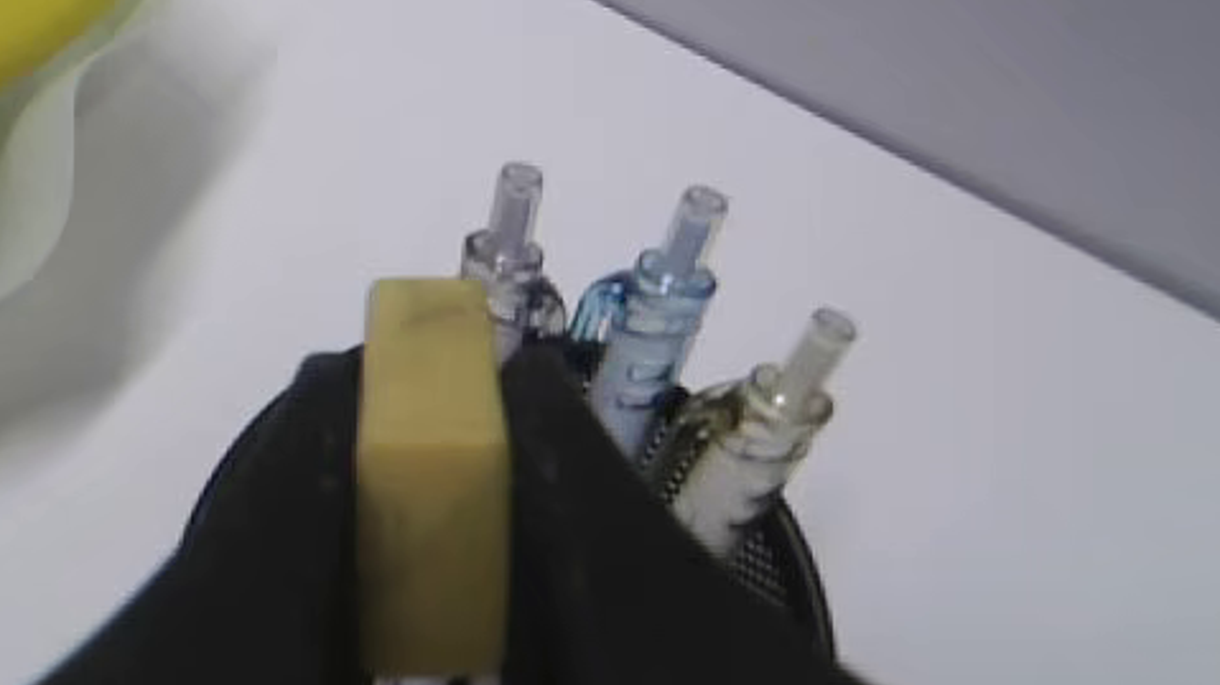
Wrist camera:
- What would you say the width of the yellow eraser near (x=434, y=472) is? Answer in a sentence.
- Edge to edge, the yellow eraser near (x=434, y=472) spans 1.2 cm.
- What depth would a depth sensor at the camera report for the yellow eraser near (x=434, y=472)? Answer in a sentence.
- The image puts the yellow eraser near (x=434, y=472) at a depth of 9.6 cm.
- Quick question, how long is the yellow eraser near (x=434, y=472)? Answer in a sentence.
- Based on the photo, the length of the yellow eraser near (x=434, y=472) is estimated at 3.8 cm.
